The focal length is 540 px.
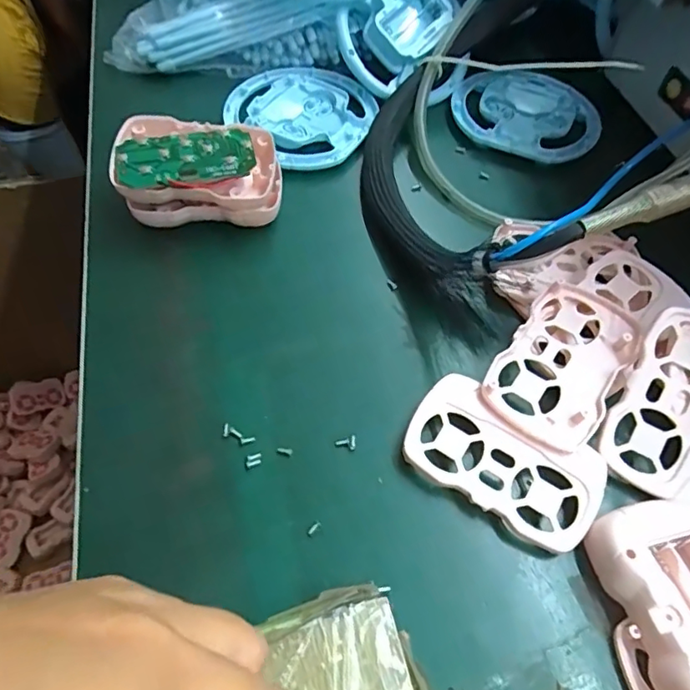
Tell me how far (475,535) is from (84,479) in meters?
0.178

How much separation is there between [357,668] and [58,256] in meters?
0.771

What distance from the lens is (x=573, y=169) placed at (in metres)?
0.381

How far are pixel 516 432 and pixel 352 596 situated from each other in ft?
0.354

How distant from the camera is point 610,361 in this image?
0.269 metres

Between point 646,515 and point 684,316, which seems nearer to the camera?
point 646,515

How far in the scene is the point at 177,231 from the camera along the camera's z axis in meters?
0.327

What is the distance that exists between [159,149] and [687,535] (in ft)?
1.073

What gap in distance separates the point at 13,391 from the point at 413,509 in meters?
0.919

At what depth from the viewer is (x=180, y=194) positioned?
12.04 inches

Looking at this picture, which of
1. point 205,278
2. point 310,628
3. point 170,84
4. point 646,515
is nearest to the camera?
point 310,628

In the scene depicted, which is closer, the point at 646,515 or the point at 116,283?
the point at 646,515

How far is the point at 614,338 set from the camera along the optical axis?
0.276 meters

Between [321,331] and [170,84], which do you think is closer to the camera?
[321,331]

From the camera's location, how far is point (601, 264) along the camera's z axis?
300mm

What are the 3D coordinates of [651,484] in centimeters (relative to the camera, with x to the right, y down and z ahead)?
(14.2, 6.4, 24.9)

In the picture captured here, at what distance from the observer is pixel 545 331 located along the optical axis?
28.0 cm

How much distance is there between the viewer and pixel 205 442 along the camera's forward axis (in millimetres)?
255

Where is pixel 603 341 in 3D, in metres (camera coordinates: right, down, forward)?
(0.132, -0.002, 0.275)

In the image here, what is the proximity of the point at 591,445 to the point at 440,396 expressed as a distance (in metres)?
0.073

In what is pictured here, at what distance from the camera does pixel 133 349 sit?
281 millimetres

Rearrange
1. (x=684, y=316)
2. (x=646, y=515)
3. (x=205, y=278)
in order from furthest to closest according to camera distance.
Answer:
(x=205, y=278) > (x=684, y=316) > (x=646, y=515)

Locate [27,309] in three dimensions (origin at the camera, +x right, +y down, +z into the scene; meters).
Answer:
(-0.507, -0.057, 0.860)
